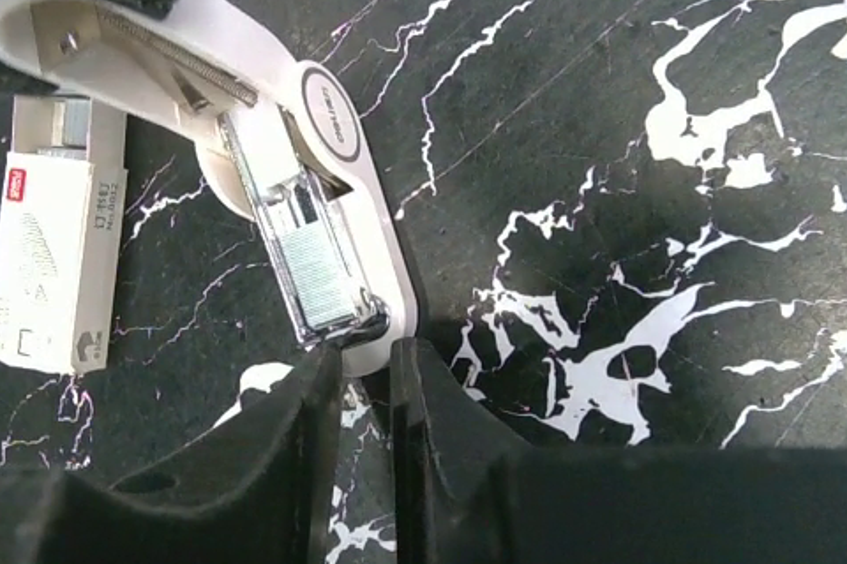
The side of the gripper that the silver staple strip seen at (x=316, y=263) is on is the left.
In camera coordinates, the silver staple strip seen at (x=316, y=263) has a depth of 14.4 cm.
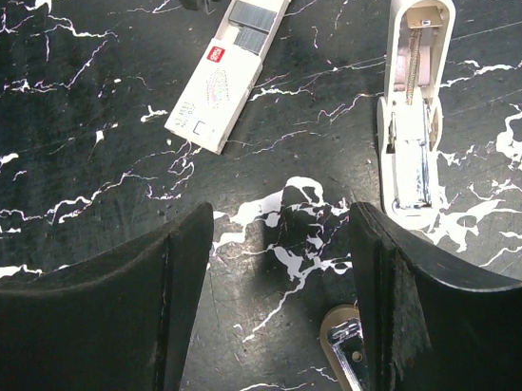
The side of the gripper that the white stapler seen at (x=415, y=97) is on is the right.
In camera coordinates, the metal plate seen at (x=347, y=353) has a depth of 17.6 cm.
